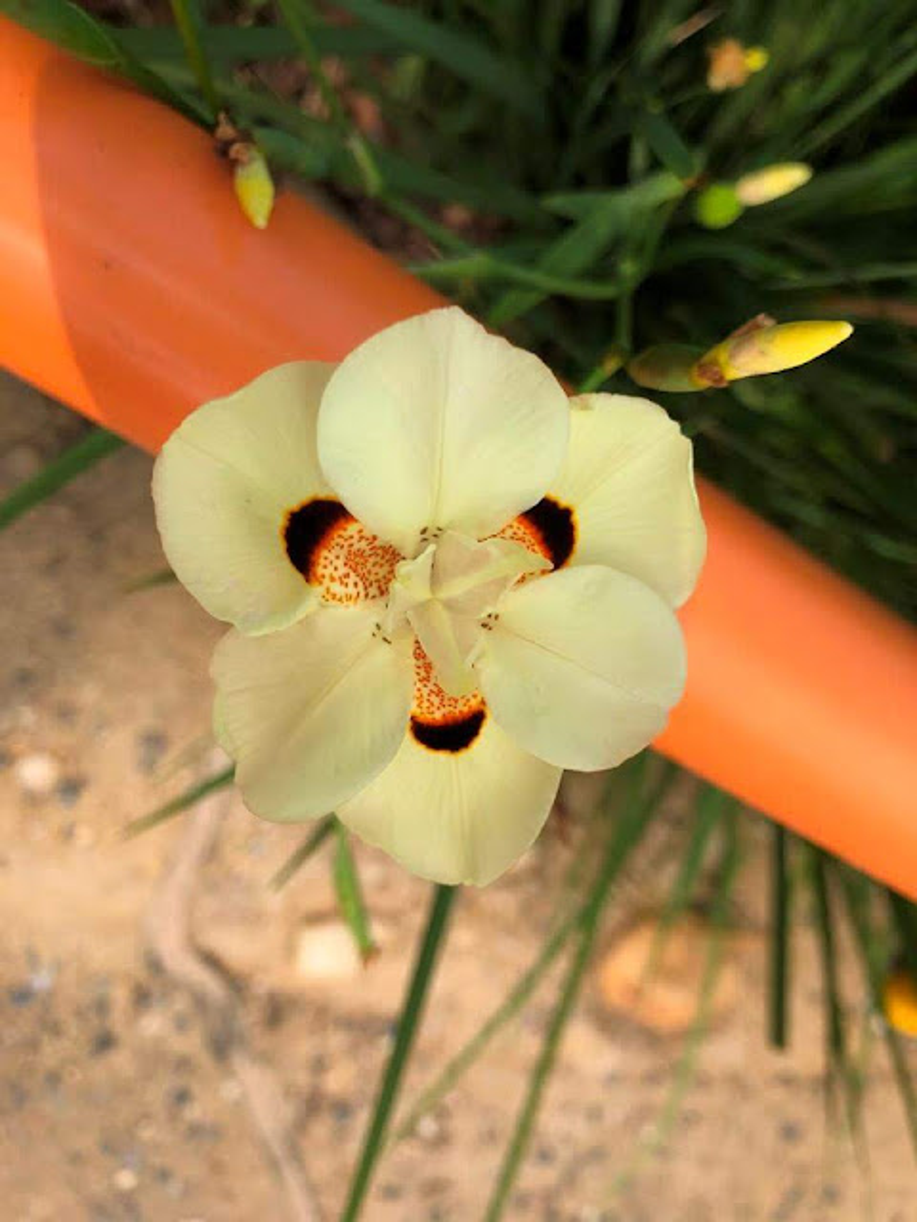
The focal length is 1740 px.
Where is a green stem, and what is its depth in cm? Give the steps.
Location: (402, 1049)
Edges: (348, 1221), (447, 888)
Size in the image = √((447 − 348)² + (1221 − 888)²) = 347 px
Physical size ≈ 4.9 cm
Depth = focal length × physical size / size in the image = 1740 × 4.9 / 347 = 24.6 cm
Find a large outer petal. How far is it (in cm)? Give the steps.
Location: (243, 497)
Edges: (222, 617), (268, 371)
Size in the image = √((268 − 222)² + (617 − 371)²) = 250 px
Physical size ≈ 2.5 cm
Depth = focal length × physical size / size in the image = 1740 × 2.5 / 250 = 17.4 cm
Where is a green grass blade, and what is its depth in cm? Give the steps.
Location: (572, 988)
Edges: (491, 1221), (640, 762)
Size in the image = √((640 − 491)² + (1221 − 762)²) = 483 px
Physical size ≈ 8.2 cm
Depth = focal length × physical size / size in the image = 1740 × 8.2 / 483 = 29.5 cm
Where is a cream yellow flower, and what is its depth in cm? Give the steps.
Location: (434, 589)
Edges: (297, 365), (554, 789)
Size in the image = √((554 − 297)² + (789 − 365)²) = 496 px
Physical size ≈ 5.1 cm
Depth = focal length × physical size / size in the image = 1740 × 5.1 / 496 = 17.9 cm
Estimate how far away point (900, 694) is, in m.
0.226
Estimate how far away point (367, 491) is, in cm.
17.5
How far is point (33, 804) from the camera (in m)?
0.328
